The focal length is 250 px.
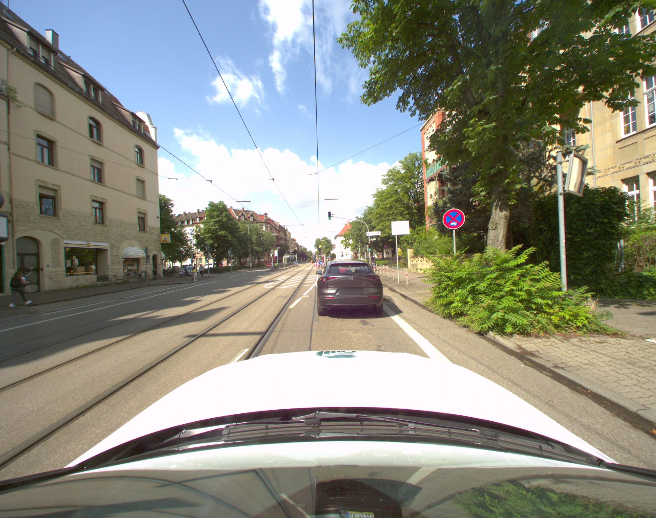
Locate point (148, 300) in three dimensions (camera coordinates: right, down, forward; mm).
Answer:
(-9208, 2102, 12251)

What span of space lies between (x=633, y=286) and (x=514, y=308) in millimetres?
5387

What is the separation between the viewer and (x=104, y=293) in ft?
51.9

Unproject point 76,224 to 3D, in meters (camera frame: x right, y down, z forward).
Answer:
(-19.48, -2.51, 18.66)

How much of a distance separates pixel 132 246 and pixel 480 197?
29584 mm

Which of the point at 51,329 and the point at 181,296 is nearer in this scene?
the point at 51,329

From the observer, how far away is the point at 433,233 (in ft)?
70.7

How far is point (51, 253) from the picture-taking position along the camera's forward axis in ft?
55.2

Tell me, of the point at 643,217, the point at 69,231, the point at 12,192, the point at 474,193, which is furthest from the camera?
the point at 69,231

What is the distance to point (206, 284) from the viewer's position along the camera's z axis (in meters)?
20.3

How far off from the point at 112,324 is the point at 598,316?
36.3 ft

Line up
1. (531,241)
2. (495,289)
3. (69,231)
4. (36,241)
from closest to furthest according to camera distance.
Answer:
(495,289)
(531,241)
(36,241)
(69,231)

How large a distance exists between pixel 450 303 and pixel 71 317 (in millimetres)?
12471

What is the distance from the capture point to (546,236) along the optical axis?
759 cm

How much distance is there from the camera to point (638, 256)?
358 inches

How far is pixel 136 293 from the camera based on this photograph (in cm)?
1637

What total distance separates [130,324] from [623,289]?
534 inches

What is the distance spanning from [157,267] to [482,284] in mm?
32405

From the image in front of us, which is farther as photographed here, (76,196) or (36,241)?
(76,196)

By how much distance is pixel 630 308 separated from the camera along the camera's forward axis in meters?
5.58

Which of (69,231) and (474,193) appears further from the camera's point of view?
(69,231)

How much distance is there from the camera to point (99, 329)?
6.29m

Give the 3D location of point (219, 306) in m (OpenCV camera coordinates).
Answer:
(-4.07, 1.72, 8.80)
